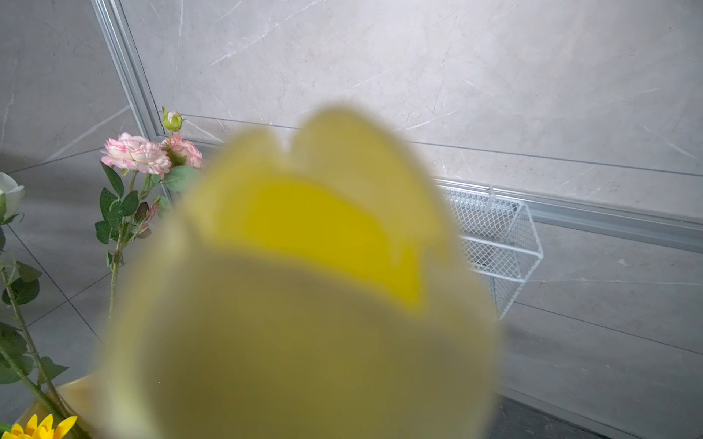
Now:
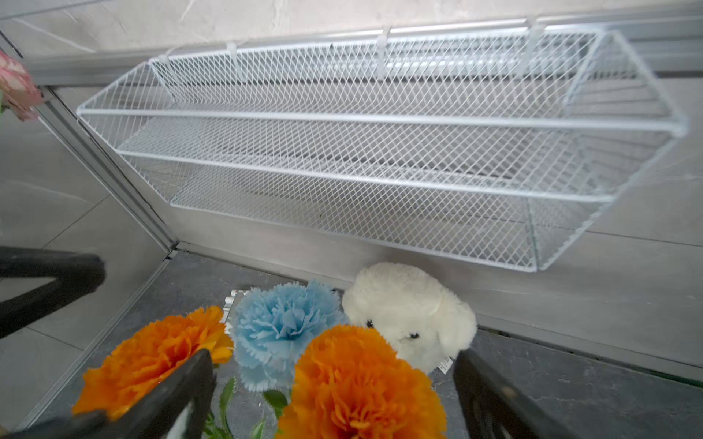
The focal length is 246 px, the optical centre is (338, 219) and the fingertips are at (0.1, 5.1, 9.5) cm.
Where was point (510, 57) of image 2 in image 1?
[481, 204]
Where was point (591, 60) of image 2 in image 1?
[518, 213]
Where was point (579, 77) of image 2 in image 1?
[514, 219]
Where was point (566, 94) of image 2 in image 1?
[509, 226]
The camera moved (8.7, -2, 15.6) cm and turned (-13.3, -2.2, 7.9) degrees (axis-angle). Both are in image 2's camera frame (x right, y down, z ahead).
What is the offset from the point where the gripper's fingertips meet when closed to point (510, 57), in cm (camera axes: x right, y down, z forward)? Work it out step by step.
Match in image 1: (481, 204)
Lens distortion: small, but non-square pixels can throw off triangulation
Depth ≈ 19.0 cm
Right of the camera ≈ 13.3 cm
Down from the camera ≈ -11.7 cm
Offset = (right, down, depth) - fingertips = (13.3, -11.7, 19.0) - (0.1, 5.1, 9.5) = (13.2, -16.8, 9.5) cm
Would the fingertips close on that exact spot? no
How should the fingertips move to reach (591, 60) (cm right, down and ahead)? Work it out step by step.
Match in image 1: (518, 213)
Lens distortion: small, but non-square pixels can throw off triangulation
Depth ≈ 17.0 cm
Right of the camera ≈ 17.6 cm
Down from the camera ≈ -10.3 cm
Offset = (right, down, depth) - fingertips = (17.6, -10.3, 17.0) - (0.1, 5.1, 9.5) = (17.5, -15.4, 7.5) cm
Would the fingertips close on that exact spot? no
